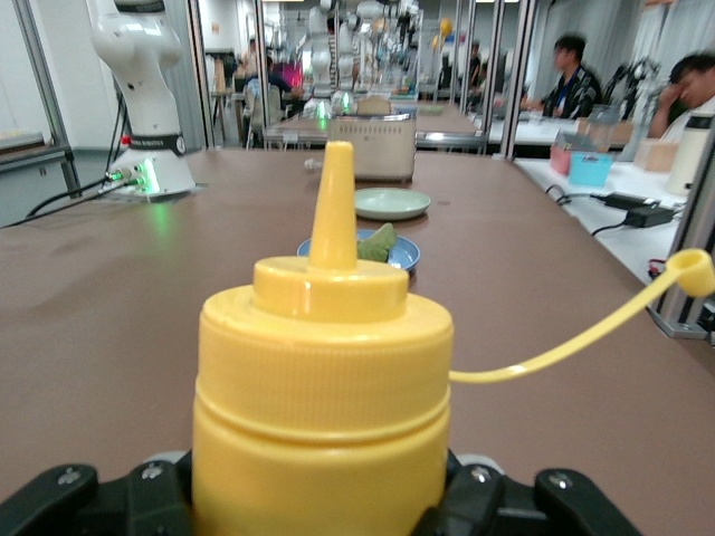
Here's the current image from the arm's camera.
Does the bottle located at <323, 380> appear deeper in the image than point <133, 422>?
No.
I want the one farther from the camera, point <381, 466> or point <158, 479>.
Point <158, 479>.
What's the length of the vector from point <133, 422> to the bottle located at <323, 380>, in cm?
39.1 cm.
Between point <580, 451> and point <513, 398>, which is at greater depth?
Point <513, 398>.
Which is nearer in depth, point <634, 510> or point <485, 171>?
Point <634, 510>.
How long would a straight line from point <513, 398> to point <381, 466> be, in cm?
38.5 cm.
Measure the straight-line distance from point <158, 479> to point <580, 451>. I need it in cm.
36.3 cm.
how far point <634, 510> from point <485, 171>
I need it in cm.
120.5 cm.
